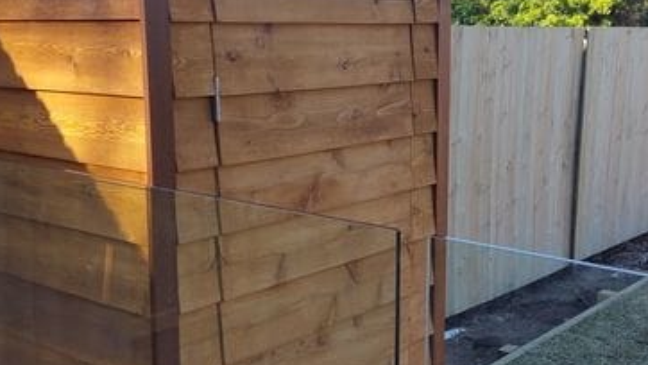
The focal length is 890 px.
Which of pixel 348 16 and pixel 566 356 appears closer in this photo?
pixel 348 16

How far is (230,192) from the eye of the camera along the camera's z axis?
2355 mm

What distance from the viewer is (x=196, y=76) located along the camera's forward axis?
2.21 metres

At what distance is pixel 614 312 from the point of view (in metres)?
3.30

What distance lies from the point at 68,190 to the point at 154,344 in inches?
17.8

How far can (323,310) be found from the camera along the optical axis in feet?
7.65

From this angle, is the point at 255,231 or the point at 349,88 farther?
the point at 349,88

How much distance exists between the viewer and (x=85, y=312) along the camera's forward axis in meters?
2.33

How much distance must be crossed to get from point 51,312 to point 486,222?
3575 millimetres

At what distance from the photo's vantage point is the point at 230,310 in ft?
7.34

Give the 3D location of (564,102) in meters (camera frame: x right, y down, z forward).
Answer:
(1.69, -0.56, 6.21)

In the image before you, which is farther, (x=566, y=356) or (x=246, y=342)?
(x=566, y=356)

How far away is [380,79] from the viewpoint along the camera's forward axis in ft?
9.05

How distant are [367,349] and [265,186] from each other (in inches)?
20.4

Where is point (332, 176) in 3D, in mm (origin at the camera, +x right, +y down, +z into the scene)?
(24, -19, 2634)

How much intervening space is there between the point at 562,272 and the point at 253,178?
1.01 meters

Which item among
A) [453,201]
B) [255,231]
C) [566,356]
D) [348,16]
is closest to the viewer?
[255,231]

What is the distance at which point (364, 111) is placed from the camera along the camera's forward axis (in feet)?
8.92

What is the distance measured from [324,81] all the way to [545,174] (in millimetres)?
3831

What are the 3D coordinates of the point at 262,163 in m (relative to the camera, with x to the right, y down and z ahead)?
(-0.17, -0.05, 2.42)

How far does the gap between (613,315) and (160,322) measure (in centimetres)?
189

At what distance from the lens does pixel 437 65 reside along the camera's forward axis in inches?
118

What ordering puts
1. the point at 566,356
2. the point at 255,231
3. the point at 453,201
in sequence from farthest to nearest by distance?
the point at 453,201, the point at 566,356, the point at 255,231
